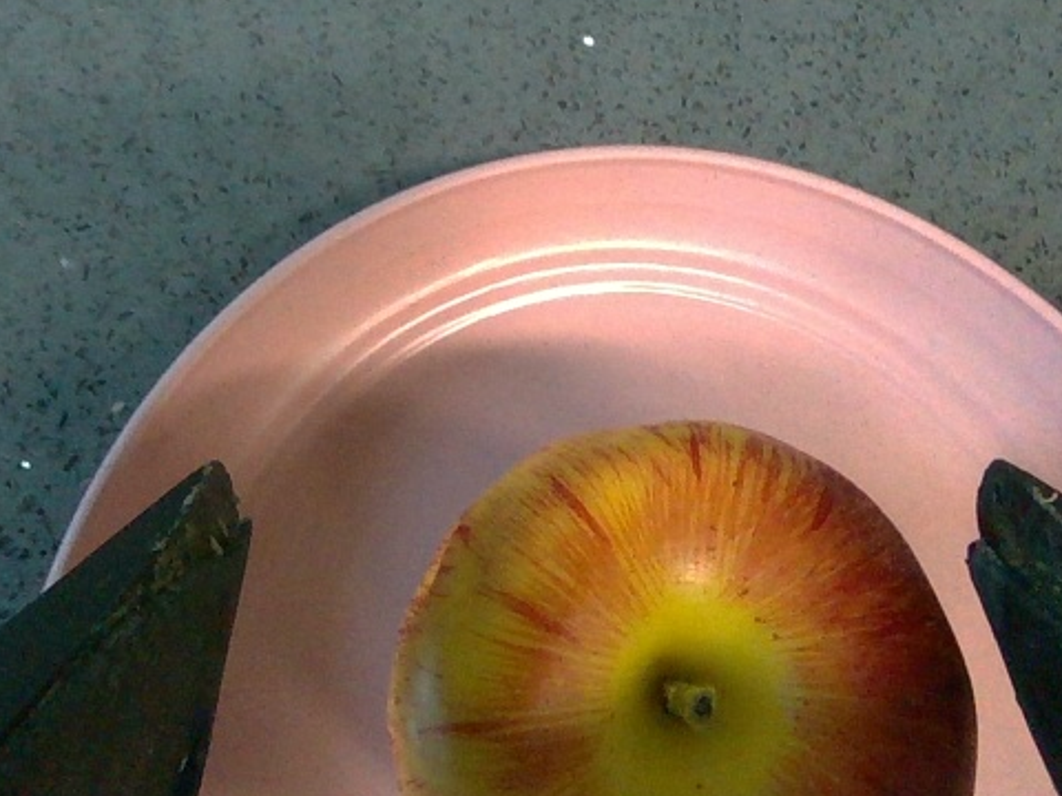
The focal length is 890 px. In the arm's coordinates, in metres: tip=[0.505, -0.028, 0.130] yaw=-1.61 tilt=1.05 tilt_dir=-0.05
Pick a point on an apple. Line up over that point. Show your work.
Apple: pixel (691, 629)
Going straight down, the gripper lands at: (584, 489)
Offset right in the image ≈ 0.013 m
Offset up in the image ≈ -0.016 m
Image right, in the arm's axes = (cos(yaw), sin(yaw)) = (cos(-1.61), sin(-1.61)) = (-0.039, -0.999)
Image up, in the arm's axes = (-sin(yaw), cos(yaw)) = (0.999, -0.039)
Move = offset right · image right + offset up · image up = 0.013 · (-0.039, -0.999) + (-0.016) · (0.999, -0.039) = (-0.016, -0.012) m
New position = tip + move = (0.505, -0.028) + (-0.016, -0.012) = (0.489, -0.040) m
Distance to move = √((-0.016)² + (-0.012)²) = 0.02000 m
Lined up before moving (within 0.02 m)? 0.02000 ≥ 0.02, so no
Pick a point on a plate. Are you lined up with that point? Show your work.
Plate: pixel (534, 277)
Going straight down, the gripper lands at: (584, 489)
Offset right in the image ≈ -0.002 m
Offset up in the image ≈ 0.061 m
Image right, in the arm's axes = (cos(yaw), sin(yaw)) = (cos(-1.61), sin(-1.61)) = (-0.039, -0.999)
Image up, in the arm's axes = (-sin(yaw), cos(yaw)) = (0.999, -0.039)
Move = offset right · image right + offset up · image up = -0.002 · (-0.039, -0.999) + 0.061 · (0.999, -0.039) = (0.061, 0.000) m
New position = tip + move = (0.505, -0.028) + (0.061, 0.000) = (0.566, -0.028) m
Distance to move = √(0.061² + 0.000²) = 0.061 m
Lined up (within 0.02 m)? 0.061 ≥ 0.02, so no
